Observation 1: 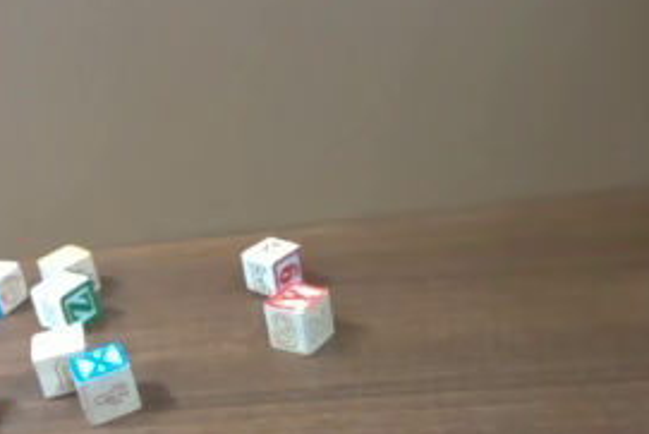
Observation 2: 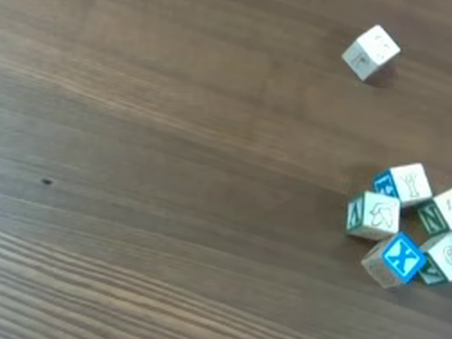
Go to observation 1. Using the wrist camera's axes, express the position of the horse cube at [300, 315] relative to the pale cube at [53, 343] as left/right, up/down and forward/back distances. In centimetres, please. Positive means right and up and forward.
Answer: +14.6, +1.8, -0.3
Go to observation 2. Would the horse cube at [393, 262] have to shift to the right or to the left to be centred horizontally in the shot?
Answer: left
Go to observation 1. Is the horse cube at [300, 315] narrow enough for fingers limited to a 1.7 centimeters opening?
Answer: no
